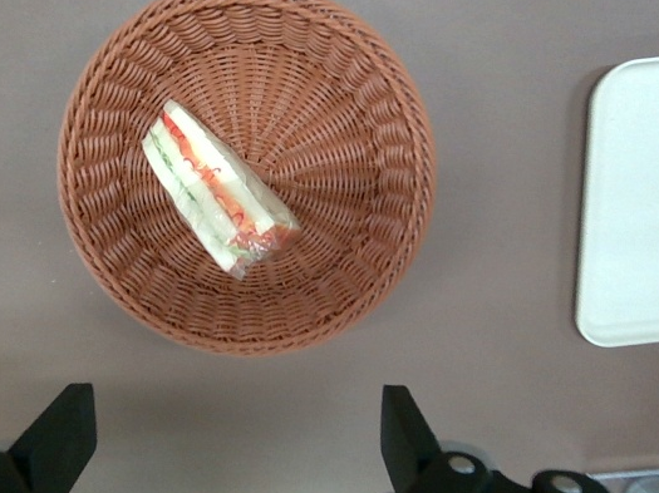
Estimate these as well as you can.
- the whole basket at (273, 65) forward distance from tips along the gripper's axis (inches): 10.2
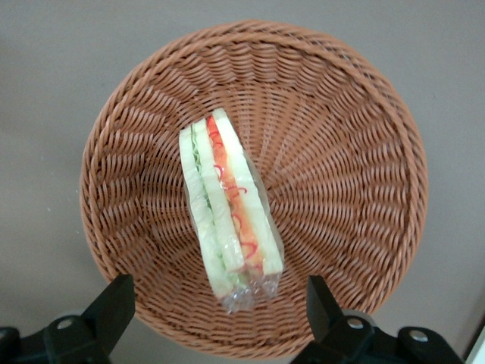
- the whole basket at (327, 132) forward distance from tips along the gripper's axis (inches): 5.0
